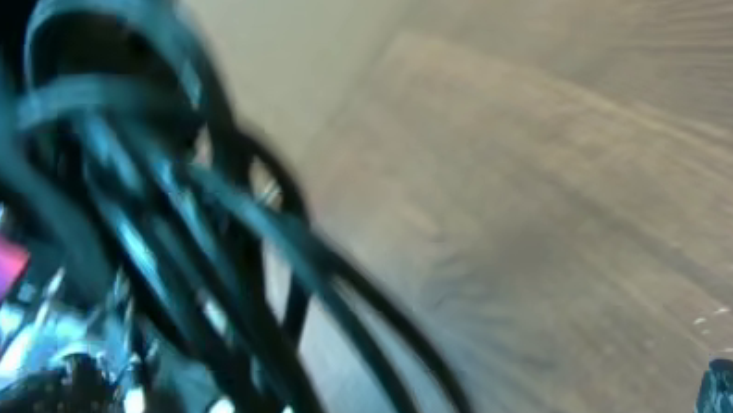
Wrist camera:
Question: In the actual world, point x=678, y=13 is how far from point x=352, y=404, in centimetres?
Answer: 37.8 cm

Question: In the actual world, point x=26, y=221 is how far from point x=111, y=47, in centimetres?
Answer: 5.8 cm

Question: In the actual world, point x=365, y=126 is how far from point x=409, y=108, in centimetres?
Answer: 9.7 cm

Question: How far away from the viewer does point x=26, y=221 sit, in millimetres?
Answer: 182 mm

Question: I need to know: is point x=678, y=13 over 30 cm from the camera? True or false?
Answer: true

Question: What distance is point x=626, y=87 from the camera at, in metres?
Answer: 0.410 m

